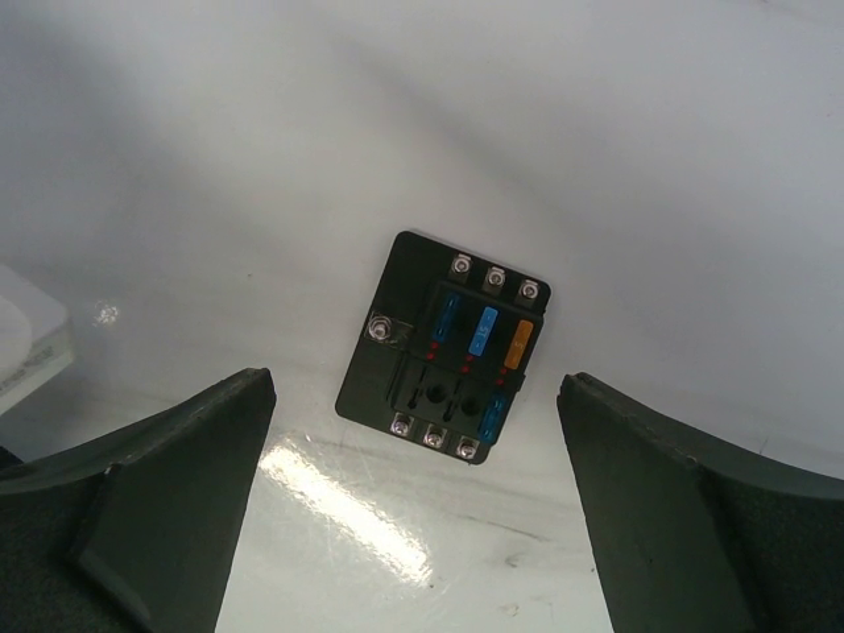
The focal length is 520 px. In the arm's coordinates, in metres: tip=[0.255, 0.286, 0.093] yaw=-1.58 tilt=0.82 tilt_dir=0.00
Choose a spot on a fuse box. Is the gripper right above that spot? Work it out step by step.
Fuse box: pixel (446, 348)
Where the gripper would land: (414, 356)
Gap right in the image ≈ 0.014 m
Gap up in the image ≈ 0.003 m
Image right, in the arm's axes = (cos(yaw), sin(yaw)) = (cos(-1.58), sin(-1.58)) = (-0.009, -1.000)
Image up, in the arm's axes = (-sin(yaw), cos(yaw)) = (1.000, -0.009)
Move = gap right × image right + gap up × image up = 0.014 × (-0.009, -1.000) + 0.003 × (1.000, -0.009) = (0.003, -0.014) m
New position = tip + move = (0.255, 0.286) + (0.003, -0.014) = (0.258, 0.272) m
Distance to move = √(0.003² + (-0.014)²) = 0.014 m
Lined up (within 0.02 m)? 0.014 < 0.02, so yes
